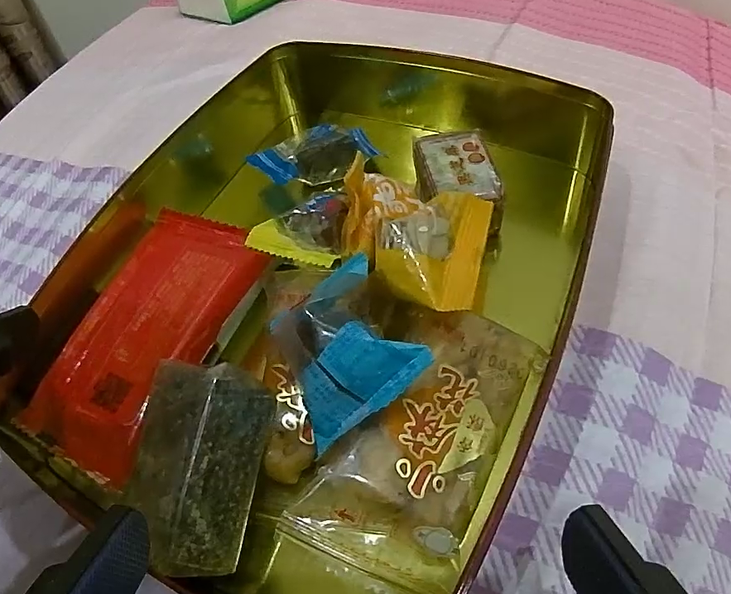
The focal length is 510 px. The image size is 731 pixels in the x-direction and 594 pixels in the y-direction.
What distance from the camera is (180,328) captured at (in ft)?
0.579

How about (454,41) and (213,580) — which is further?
(454,41)

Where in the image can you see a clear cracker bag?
(435,456)

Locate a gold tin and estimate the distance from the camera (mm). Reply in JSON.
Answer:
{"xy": [596, 191], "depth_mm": 167}

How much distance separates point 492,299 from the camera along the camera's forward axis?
200 mm

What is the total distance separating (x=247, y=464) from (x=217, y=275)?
0.076 m

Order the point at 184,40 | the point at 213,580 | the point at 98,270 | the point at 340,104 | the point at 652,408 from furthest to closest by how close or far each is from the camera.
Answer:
the point at 184,40 → the point at 340,104 → the point at 98,270 → the point at 652,408 → the point at 213,580

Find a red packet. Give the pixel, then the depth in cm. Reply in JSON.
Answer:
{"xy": [161, 332], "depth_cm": 17.6}

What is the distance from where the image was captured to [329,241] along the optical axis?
195mm

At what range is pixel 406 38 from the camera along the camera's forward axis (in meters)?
0.341

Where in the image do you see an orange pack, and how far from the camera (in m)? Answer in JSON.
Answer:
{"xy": [426, 249], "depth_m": 0.164}

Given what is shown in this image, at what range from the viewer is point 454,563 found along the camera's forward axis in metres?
0.130

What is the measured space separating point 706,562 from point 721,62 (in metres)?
0.374

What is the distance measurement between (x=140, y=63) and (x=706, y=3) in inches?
20.20

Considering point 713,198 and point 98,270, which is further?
point 713,198

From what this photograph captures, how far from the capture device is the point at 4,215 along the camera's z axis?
291 millimetres

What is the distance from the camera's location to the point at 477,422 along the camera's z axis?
0.490 ft

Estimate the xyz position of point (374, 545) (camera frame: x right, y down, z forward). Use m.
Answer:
(0.003, 0.071, 0.134)

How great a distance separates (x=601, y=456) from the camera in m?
0.158

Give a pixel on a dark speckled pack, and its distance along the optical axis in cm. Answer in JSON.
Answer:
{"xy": [203, 465], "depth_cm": 13.3}

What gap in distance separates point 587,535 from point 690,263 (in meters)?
0.168

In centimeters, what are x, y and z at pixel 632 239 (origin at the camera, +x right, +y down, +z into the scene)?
(12.2, -2.9, 21.3)
